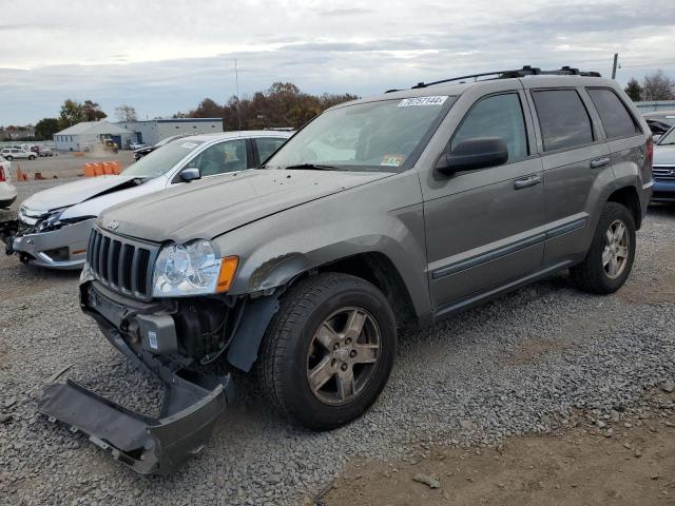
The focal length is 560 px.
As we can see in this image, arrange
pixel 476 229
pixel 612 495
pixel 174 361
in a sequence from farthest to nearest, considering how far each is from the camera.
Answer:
pixel 476 229 > pixel 174 361 > pixel 612 495

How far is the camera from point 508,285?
4.08 m

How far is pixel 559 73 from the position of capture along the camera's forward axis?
4.93 metres

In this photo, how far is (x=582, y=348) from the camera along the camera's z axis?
4016 mm

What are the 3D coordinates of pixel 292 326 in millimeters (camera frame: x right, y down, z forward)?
(-227, 371, 2844)

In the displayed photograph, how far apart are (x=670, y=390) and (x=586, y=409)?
603mm

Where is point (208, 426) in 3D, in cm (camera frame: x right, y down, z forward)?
(-61, 82, 267)

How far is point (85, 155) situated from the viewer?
61.9 m

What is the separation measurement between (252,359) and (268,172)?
175cm

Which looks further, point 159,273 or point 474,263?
point 474,263

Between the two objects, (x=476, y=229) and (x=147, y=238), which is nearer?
(x=147, y=238)

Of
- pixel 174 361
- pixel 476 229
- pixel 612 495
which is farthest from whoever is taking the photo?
pixel 476 229

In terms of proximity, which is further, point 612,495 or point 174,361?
point 174,361

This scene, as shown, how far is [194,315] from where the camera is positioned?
2.82 m

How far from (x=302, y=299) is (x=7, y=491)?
173cm

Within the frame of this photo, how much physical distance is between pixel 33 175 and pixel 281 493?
31155mm

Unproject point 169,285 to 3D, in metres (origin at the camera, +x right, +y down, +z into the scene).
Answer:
(-0.84, 0.16, 2.79)

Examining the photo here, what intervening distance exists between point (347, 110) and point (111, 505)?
324cm

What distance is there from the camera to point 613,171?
15.6 ft

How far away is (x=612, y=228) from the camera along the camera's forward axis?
4.96 meters

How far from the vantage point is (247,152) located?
7297 millimetres

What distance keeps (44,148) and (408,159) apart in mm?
71673

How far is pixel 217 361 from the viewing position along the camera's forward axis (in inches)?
128
